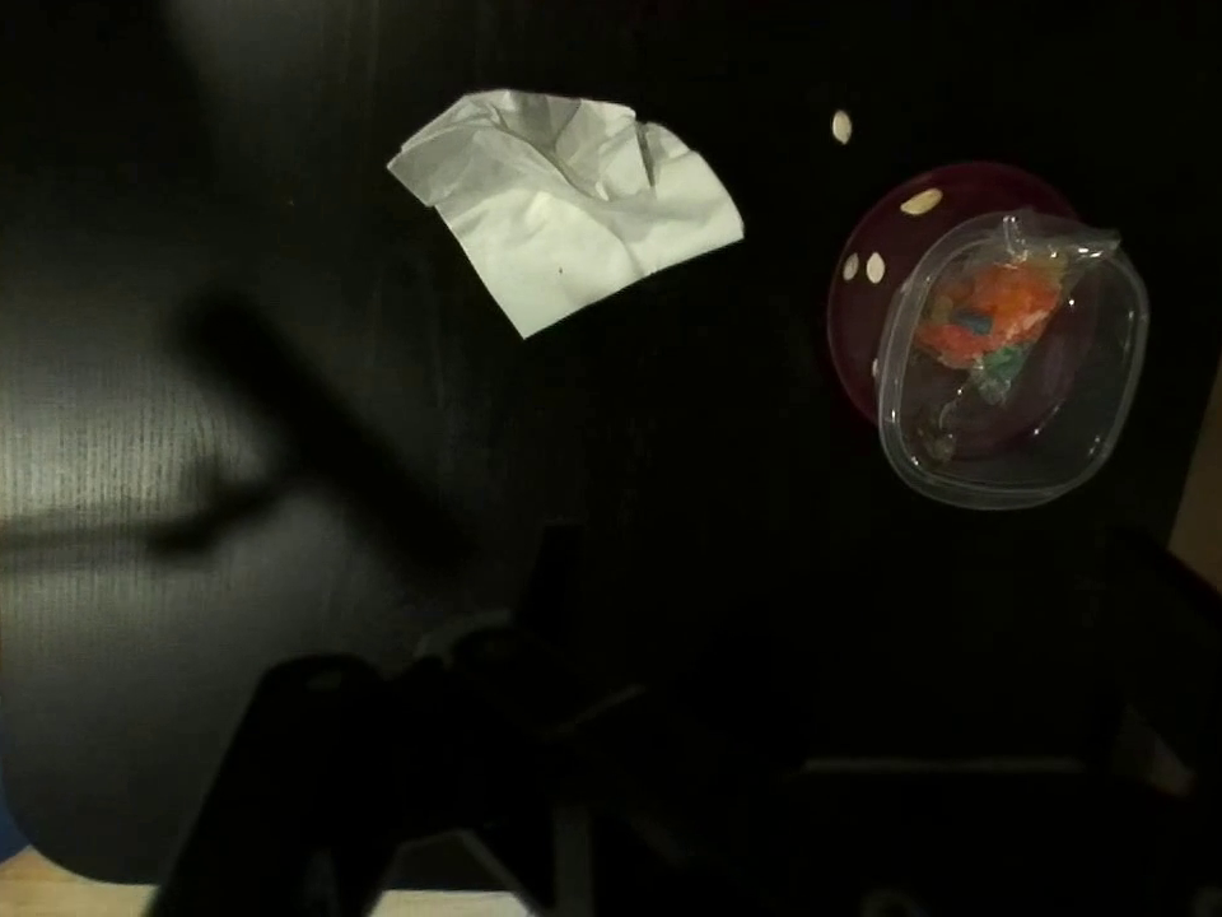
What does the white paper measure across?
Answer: 13.8 cm
